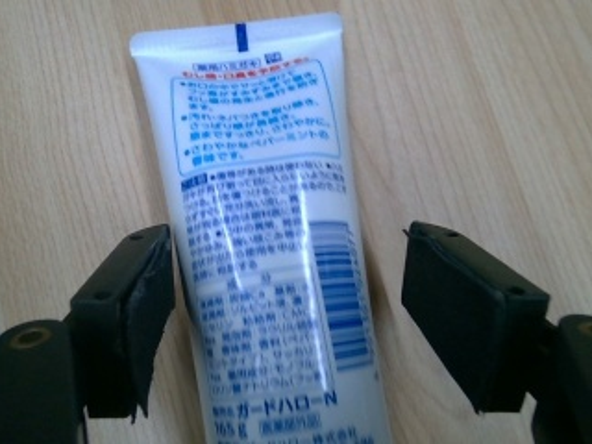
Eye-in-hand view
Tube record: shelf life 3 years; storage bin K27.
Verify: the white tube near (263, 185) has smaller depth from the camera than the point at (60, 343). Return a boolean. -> false
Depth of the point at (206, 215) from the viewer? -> Relative to the camera, the point at (206, 215) sits at a depth of 89 mm.
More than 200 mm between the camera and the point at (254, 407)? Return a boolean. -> false
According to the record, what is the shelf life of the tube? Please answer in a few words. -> 3 years
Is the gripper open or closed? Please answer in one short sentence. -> The gripper is open.
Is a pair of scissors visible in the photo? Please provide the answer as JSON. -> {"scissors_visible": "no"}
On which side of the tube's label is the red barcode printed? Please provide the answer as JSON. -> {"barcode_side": "right", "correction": "The barcode is blue, not red."}
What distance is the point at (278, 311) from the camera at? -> From the lens, the point at (278, 311) is about 83 mm away.
